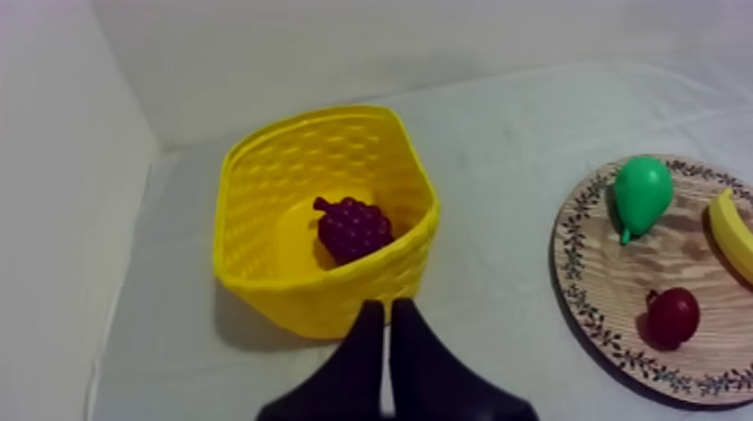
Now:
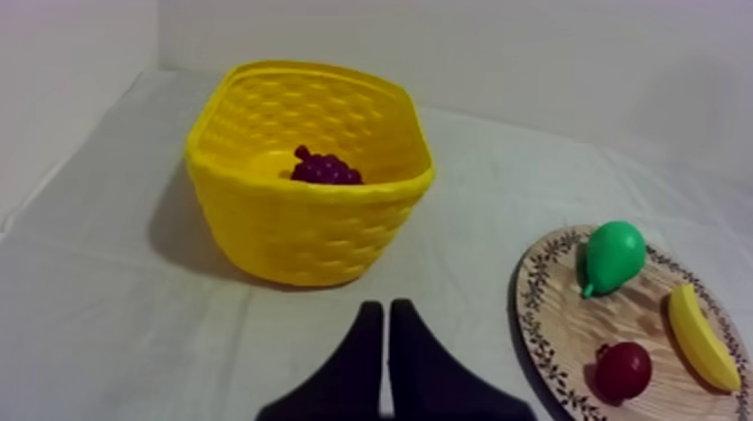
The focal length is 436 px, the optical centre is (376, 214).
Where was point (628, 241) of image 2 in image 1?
[651, 176]
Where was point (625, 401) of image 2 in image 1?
[682, 343]
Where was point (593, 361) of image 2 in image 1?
[644, 309]
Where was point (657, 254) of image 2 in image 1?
[687, 167]
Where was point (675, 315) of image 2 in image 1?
[717, 231]
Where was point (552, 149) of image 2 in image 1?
[557, 85]
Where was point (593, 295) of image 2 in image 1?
[631, 239]
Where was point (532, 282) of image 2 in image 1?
[569, 250]
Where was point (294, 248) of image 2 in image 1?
[341, 314]
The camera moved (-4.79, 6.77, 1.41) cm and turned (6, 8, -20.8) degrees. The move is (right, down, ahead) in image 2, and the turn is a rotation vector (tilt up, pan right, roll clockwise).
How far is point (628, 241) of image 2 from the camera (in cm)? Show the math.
Match in image 1: (651, 176)
Lens distortion: too large to triangulate
Estimated depth: about 39.8 cm
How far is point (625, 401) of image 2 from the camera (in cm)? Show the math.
Match in image 1: (682, 343)
Lens distortion: too large to triangulate
Estimated depth: about 30.8 cm
